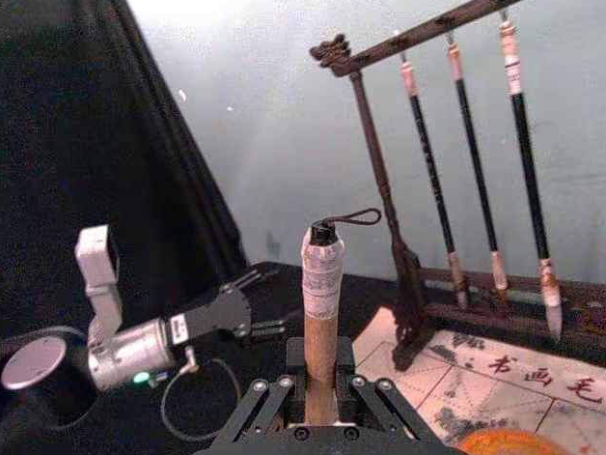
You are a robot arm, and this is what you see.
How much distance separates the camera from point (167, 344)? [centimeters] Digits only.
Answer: 41.5
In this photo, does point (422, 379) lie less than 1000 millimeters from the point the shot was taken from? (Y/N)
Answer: Y
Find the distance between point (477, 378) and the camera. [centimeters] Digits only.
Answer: 39.5
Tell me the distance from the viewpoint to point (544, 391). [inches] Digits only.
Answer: 13.9
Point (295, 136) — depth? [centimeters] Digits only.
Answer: 69.3
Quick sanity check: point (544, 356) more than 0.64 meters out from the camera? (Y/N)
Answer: N
